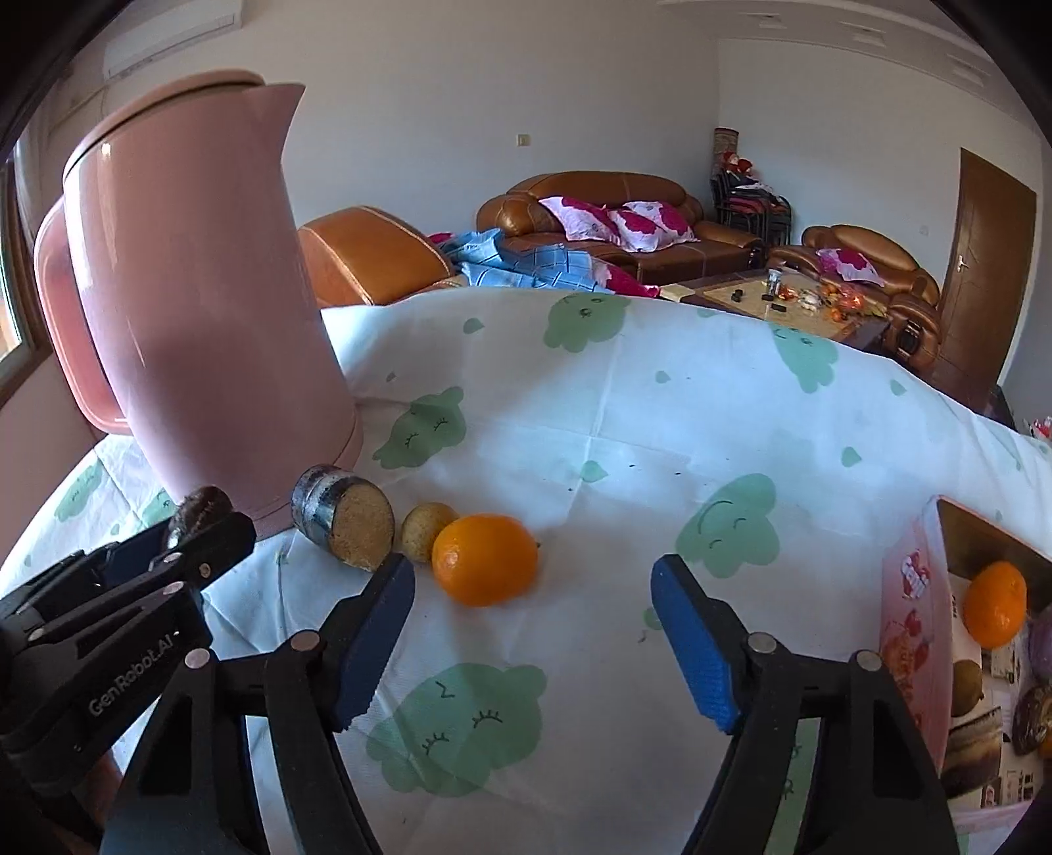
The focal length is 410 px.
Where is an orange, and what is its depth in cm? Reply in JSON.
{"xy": [485, 560], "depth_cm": 14.0}
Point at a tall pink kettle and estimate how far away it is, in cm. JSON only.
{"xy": [198, 328], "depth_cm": 12.0}
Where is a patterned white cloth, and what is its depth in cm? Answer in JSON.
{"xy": [592, 407], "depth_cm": 21.2}
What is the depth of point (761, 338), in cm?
19.8
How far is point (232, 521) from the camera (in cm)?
12.5
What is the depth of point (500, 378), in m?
0.23
